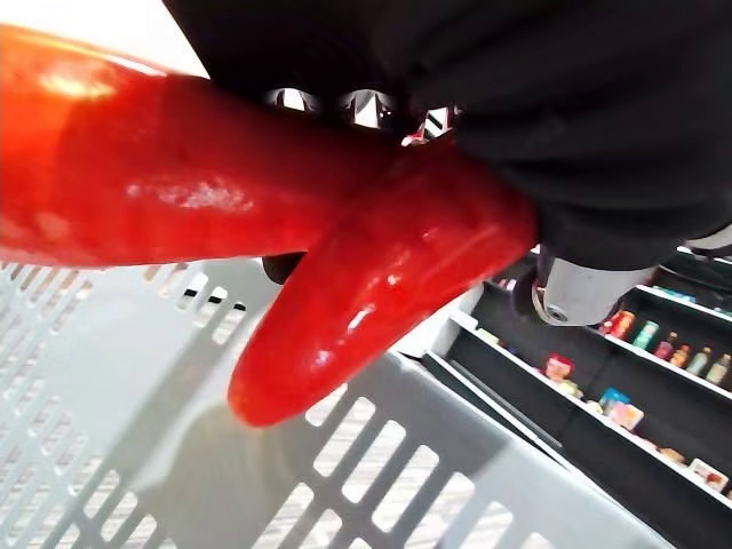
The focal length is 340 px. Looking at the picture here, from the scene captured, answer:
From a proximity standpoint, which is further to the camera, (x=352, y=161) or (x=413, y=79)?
(x=352, y=161)

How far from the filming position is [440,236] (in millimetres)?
73

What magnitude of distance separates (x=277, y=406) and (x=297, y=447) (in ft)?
0.272

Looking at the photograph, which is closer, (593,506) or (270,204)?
(270,204)

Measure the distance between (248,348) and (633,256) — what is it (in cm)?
8.3

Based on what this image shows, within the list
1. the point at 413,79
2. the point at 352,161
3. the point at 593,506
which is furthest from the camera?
the point at 593,506

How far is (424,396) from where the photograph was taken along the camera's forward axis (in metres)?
0.135

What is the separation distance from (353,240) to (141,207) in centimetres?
4.1

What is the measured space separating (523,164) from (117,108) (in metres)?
0.072

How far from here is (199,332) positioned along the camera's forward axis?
168 millimetres

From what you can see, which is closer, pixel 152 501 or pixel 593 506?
pixel 593 506

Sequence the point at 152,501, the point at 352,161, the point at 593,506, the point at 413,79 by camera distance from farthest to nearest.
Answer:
the point at 152,501
the point at 593,506
the point at 352,161
the point at 413,79

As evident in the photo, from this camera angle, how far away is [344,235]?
2.91 inches

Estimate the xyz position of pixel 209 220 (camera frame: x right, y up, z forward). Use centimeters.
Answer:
(-3.4, 1.3, 7.2)

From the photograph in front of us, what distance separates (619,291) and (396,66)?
7.0 centimetres

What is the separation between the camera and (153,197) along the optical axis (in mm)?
65

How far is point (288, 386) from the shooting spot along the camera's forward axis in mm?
75

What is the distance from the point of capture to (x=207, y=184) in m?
0.068

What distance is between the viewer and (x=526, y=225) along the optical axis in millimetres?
78

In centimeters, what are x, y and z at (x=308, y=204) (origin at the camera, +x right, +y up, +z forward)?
(-1.5, 1.8, 7.7)

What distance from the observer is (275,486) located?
147 mm

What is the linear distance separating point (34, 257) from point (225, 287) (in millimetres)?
102

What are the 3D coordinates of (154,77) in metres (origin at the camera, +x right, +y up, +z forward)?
(-0.042, 0.039, 0.065)
